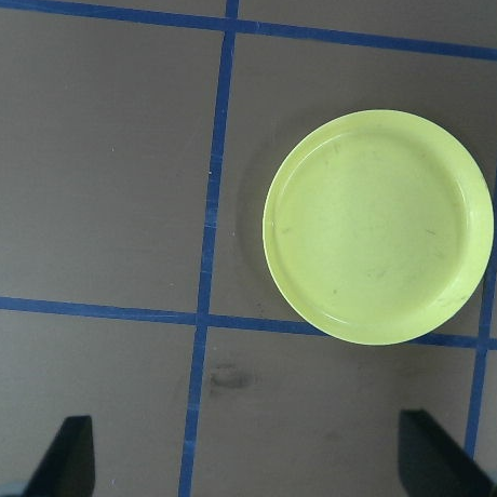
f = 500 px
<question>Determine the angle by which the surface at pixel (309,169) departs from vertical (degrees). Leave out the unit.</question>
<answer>84</answer>
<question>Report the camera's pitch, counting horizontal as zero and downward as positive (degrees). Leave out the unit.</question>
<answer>82</answer>
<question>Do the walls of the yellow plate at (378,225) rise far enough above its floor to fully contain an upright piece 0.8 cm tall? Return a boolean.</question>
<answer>True</answer>
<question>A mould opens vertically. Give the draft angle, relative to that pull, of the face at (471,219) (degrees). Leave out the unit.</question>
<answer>65</answer>
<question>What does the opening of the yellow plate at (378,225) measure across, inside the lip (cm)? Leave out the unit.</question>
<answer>17.3</answer>
